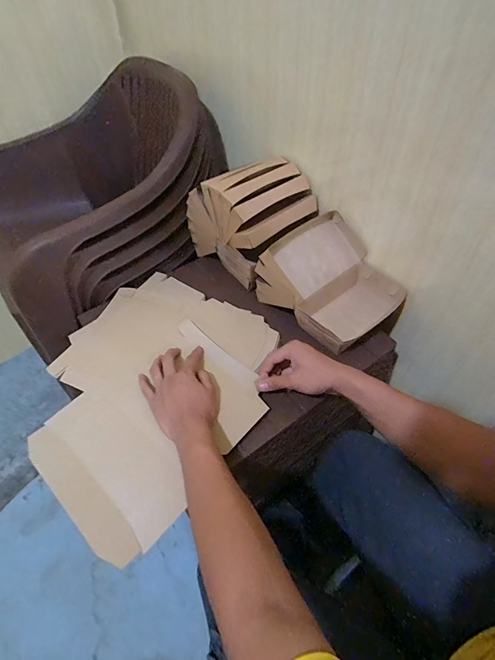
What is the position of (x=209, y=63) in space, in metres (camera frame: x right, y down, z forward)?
(-0.085, -0.601, 0.805)

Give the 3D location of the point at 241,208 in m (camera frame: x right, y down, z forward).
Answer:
(-0.011, -0.217, 0.638)

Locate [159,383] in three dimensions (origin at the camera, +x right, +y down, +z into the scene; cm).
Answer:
(-14.0, 8.6, 56.6)

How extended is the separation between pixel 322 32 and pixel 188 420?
0.62m

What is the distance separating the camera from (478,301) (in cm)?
55.0

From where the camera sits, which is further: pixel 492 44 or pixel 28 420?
pixel 28 420

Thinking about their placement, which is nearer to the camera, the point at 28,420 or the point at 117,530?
the point at 117,530

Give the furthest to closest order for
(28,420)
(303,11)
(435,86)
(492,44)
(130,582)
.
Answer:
1. (28,420)
2. (130,582)
3. (303,11)
4. (435,86)
5. (492,44)

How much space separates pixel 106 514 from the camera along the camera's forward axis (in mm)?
478

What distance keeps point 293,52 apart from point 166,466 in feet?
2.35

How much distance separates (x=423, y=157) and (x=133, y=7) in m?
0.87

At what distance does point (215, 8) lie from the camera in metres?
0.71

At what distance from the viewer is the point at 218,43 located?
75.5 cm

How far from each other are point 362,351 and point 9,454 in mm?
1197

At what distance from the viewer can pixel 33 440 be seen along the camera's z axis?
54.3 centimetres

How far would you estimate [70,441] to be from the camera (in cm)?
54.8

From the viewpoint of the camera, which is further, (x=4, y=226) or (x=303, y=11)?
(x=4, y=226)

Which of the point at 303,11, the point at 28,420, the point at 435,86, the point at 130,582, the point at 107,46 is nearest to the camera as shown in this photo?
the point at 435,86

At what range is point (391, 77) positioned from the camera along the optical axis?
20.32 inches

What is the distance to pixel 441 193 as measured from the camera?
0.53 m

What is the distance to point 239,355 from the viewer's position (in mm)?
626

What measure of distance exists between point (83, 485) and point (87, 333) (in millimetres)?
274

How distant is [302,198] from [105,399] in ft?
1.70
